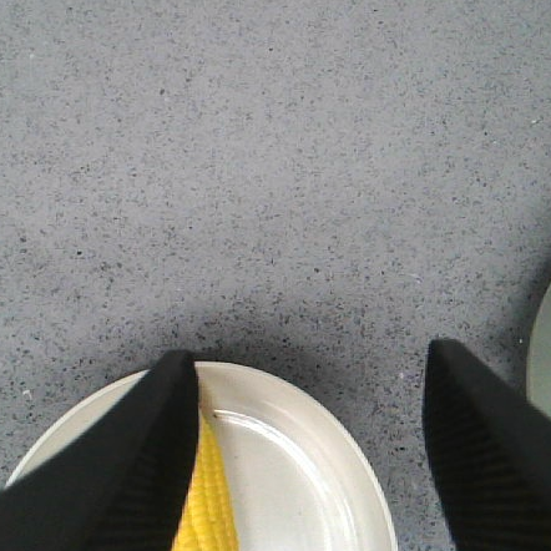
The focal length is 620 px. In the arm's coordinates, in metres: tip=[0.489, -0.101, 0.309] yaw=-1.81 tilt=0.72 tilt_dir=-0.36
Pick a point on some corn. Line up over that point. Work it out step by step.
Corn: at (206, 531)
Going straight down, the gripper lands at: (255, 424)
Gap right in the picture ≈ -0.023 m
Gap up in the picture ≈ -0.046 m
Picture right, in the arm's axes = (cos(yaw), sin(yaw)) = (cos(-1.81), sin(-1.81)) = (-0.237, -0.972)
Picture up, in the arm's axes = (-sin(yaw), cos(yaw)) = (0.972, -0.237)
Move = gap right × picture right + gap up × picture up = -0.023 × (-0.237, -0.972) + (-0.046) × (0.972, -0.237) = (-0.039, 0.033) m
New position = tip + move = (0.489, -0.101) + (-0.039, 0.033) = (0.450, -0.068) m
Distance to move = √((-0.039)² + 0.033²) = 0.051 m
Lined up before the move (within 0.02 m)? 0.051 ≥ 0.02, so no
